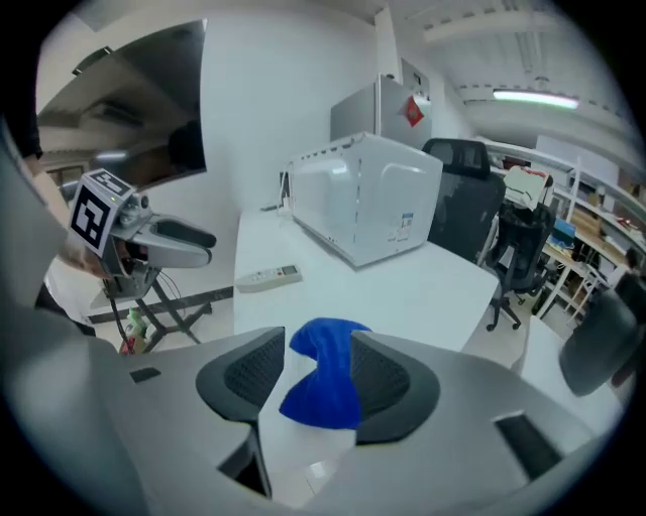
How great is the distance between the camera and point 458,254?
59.8 centimetres

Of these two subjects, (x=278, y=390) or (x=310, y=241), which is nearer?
(x=278, y=390)

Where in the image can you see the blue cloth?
[326,383]

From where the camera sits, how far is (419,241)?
0.40 metres

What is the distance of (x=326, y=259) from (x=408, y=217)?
0.728ft

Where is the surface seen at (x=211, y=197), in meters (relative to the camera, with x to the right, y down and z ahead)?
(-0.733, -0.387, 0.845)

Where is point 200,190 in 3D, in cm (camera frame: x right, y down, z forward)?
(-79.2, -41.9, 79.3)

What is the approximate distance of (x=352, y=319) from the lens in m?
0.22

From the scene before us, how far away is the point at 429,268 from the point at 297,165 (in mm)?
499

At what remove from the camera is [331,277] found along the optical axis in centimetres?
31.3

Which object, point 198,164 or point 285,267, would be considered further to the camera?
point 198,164

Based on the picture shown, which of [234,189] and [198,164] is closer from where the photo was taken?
[198,164]

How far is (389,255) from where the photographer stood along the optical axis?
35.0cm

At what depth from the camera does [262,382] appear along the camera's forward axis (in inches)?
3.05

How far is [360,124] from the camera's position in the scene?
0.70 meters

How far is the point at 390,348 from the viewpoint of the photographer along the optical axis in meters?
0.07

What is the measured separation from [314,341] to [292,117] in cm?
127.4

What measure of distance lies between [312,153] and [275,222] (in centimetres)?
37.7
